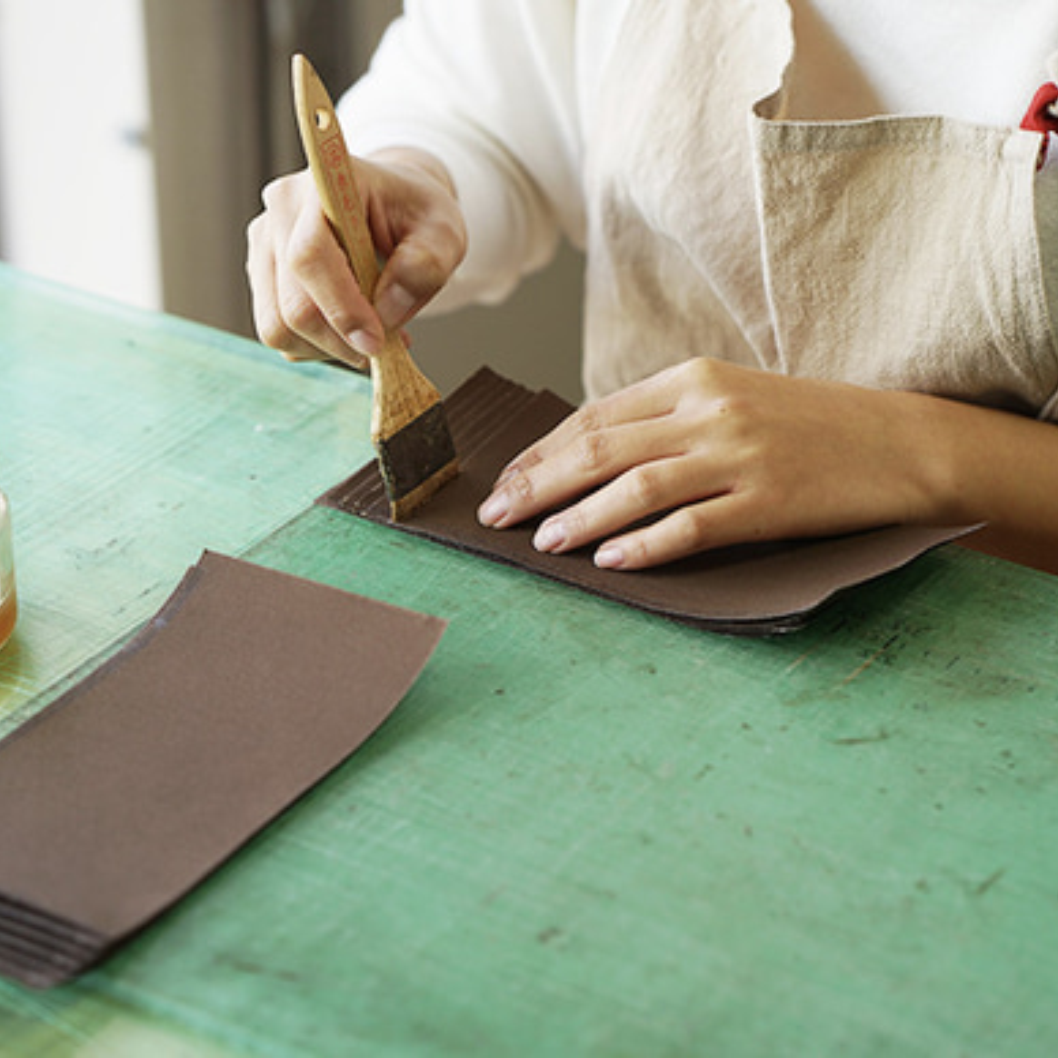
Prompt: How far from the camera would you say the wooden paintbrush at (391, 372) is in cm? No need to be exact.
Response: 83

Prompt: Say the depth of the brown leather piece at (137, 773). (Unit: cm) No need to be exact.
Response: 70

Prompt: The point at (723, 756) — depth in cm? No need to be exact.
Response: 73

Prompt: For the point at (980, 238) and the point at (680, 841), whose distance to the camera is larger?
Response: point at (980, 238)

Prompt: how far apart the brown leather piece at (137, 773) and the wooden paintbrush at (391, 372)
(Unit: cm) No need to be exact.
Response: 19

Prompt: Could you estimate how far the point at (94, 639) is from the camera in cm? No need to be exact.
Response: 77

